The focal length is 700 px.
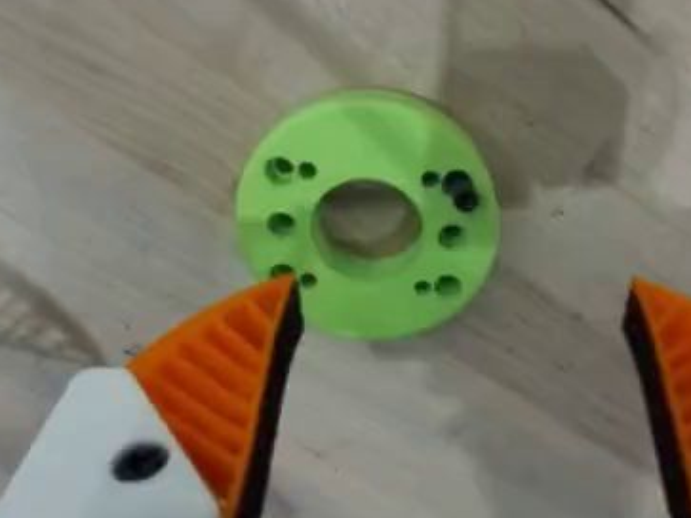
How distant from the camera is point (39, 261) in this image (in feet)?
0.919

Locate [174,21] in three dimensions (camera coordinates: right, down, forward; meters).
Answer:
(-0.053, -0.076, 0.235)

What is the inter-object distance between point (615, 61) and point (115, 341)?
0.216 m

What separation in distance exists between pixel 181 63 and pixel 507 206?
0.120 meters

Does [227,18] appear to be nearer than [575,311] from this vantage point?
Yes

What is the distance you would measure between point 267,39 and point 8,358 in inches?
6.71

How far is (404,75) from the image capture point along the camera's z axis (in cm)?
23.2

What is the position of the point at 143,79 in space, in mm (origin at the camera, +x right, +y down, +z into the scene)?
(-65, -59, 245)

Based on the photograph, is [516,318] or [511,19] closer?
[511,19]

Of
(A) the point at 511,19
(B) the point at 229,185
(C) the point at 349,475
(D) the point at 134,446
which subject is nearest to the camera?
(D) the point at 134,446

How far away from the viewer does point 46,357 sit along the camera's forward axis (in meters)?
0.299

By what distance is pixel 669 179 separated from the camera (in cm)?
23.4

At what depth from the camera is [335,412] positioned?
295 millimetres

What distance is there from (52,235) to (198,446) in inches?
6.88

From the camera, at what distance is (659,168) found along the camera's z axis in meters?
0.233

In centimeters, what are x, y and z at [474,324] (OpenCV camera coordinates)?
(5.1, 2.6, 26.9)

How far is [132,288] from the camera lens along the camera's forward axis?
28.1cm

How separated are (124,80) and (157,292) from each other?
79 mm

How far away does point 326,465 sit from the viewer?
0.307 m

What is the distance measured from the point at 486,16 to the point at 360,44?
0.041 meters

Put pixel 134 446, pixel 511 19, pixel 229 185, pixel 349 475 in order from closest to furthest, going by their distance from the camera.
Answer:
pixel 134 446 < pixel 511 19 < pixel 229 185 < pixel 349 475

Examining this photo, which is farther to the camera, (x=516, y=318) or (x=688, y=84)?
(x=516, y=318)

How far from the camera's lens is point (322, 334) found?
27.9 cm
